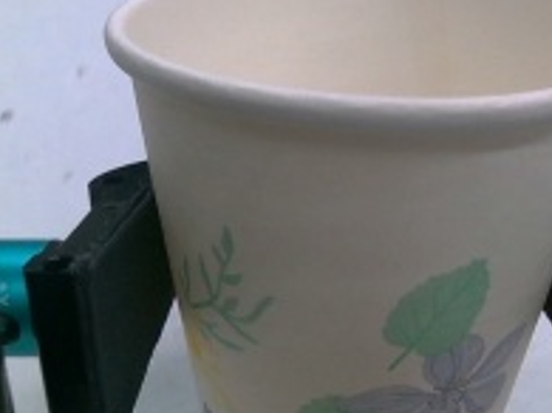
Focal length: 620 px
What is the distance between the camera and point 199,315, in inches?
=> about 3.3 inches
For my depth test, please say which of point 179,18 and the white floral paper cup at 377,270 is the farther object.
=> point 179,18
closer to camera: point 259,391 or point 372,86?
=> point 259,391
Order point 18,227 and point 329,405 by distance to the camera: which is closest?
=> point 329,405
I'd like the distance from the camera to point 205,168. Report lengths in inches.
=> about 2.7 inches
